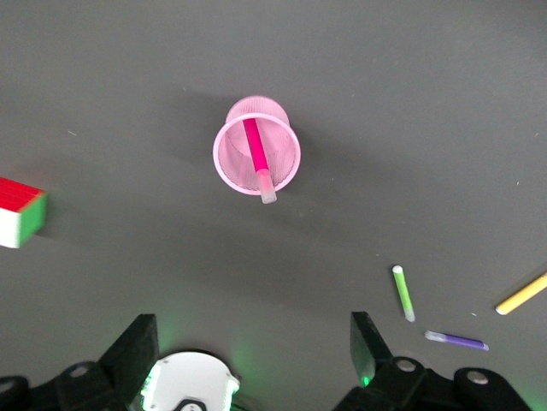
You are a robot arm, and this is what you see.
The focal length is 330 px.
lateral correction for the pink marker seen at (268, 196): right 3 millimetres
the pink cup left/right from fingers: left 42 millimetres
camera depth of the pink marker seen at (268, 196): 332 millimetres
end effector to the pink cup axial: 241 millimetres
